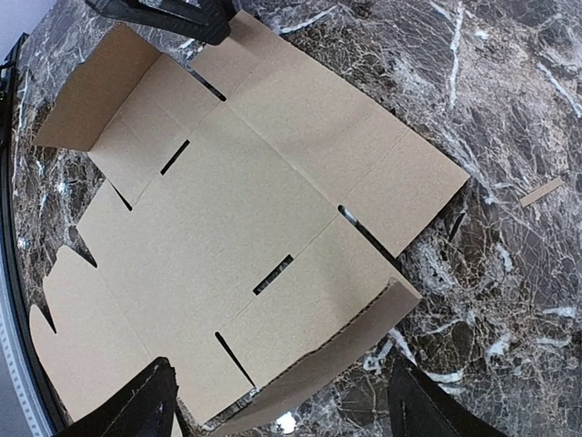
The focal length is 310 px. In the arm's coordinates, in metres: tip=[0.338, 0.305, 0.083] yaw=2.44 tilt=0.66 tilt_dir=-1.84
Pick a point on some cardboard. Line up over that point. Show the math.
Cardboard: at (221, 190)
Going straight down, the gripper lands at: (324, 334)
Error right in the picture ~ -0.062 m
Error up in the picture ~ 0.083 m
Picture right, in the arm's axes = (cos(yaw), sin(yaw)) = (cos(2.44), sin(2.44)) = (-0.764, 0.645)
Picture up, in the arm's axes = (-sin(yaw), cos(yaw)) = (-0.645, -0.764)
Move = error right * picture right + error up * picture up = -0.062 * (-0.764, 0.645) + 0.083 * (-0.645, -0.764) = (-0.006, -0.103) m
Target = tip + move = (0.338, 0.305) + (-0.006, -0.103) = (0.332, 0.202) m
Length of the move = sqrt((-0.006)**2 + (-0.103)**2) = 0.103 m
Lined up already (within 0.02 m)? 0.103 >= 0.02, so no
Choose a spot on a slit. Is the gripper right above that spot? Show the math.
Slit: at (284, 264)
Going straight down, the gripper lands at: (324, 334)
Error right in the picture ~ -0.022 m
Error up in the picture ~ 0.038 m
Picture right, in the arm's axes = (cos(yaw), sin(yaw)) = (cos(2.44), sin(2.44)) = (-0.764, 0.645)
Picture up, in the arm's axes = (-sin(yaw), cos(yaw)) = (-0.645, -0.764)
Move = error right * picture right + error up * picture up = -0.022 * (-0.764, 0.645) + 0.038 * (-0.645, -0.764) = (-0.008, -0.043) m
Target = tip + move = (0.338, 0.305) + (-0.008, -0.043) = (0.330, 0.262) m
Length of the move = sqrt((-0.008)**2 + (-0.043)**2) = 0.044 m
Lined up (within 0.02 m)? 0.044 >= 0.02, so no
